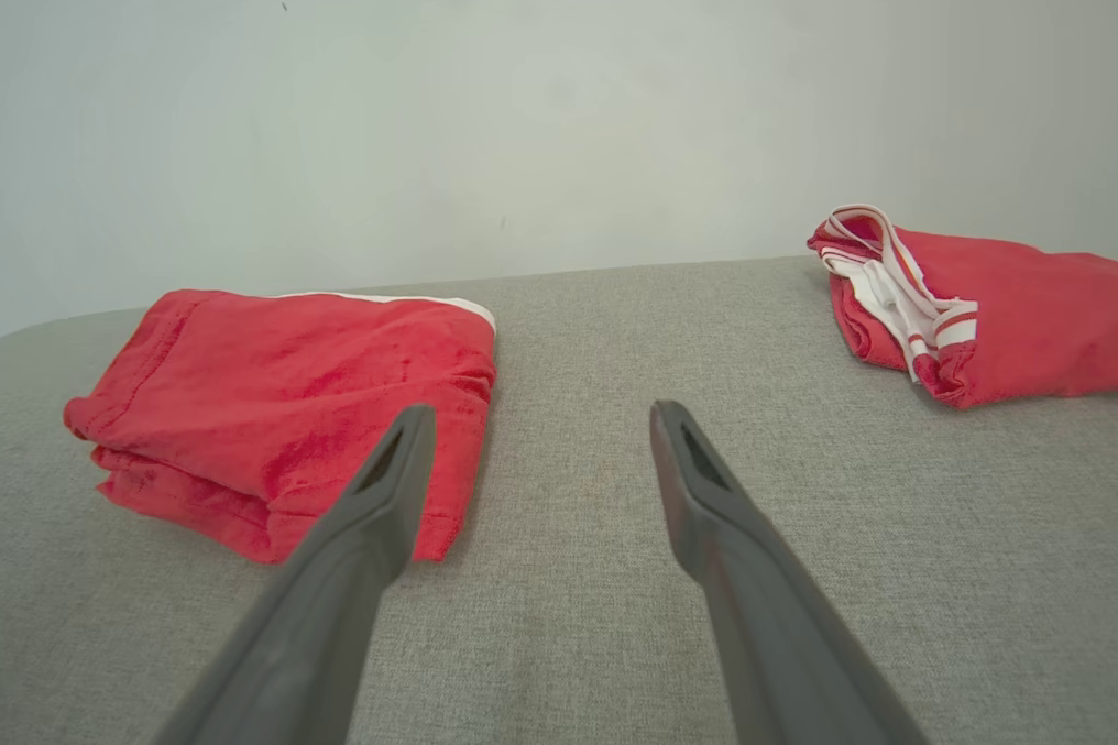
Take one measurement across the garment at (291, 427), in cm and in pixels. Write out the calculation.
Real span ≈ 17.2 cm
Endpoints: (64, 422), (483, 433)
Span in pixels = √((483 - 64)² + (433 - 422)²) = 419 px
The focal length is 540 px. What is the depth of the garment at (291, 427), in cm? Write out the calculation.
Depth = focal length · real span / span in pixels = 540 · 17.2 / 419 = 22.2 cm
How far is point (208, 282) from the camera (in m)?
0.722
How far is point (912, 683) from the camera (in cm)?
16.3
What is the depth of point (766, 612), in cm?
6.9
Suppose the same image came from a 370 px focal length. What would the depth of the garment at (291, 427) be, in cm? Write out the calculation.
Depth = focal length · real span / span in pixels = 370 · 17.2 / 419 = 15.2 cm
